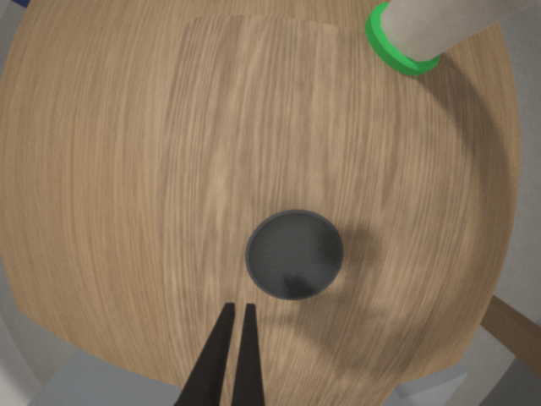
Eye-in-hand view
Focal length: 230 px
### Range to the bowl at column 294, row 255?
About 20.9 centimeters.

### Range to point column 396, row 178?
About 20.1 centimeters.

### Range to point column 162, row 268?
About 21.7 centimeters.

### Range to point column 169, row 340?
About 23.3 centimeters.

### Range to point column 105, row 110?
About 19.0 centimeters.

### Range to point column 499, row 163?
About 19.6 centimeters.

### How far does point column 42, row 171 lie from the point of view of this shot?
About 20.0 centimeters.

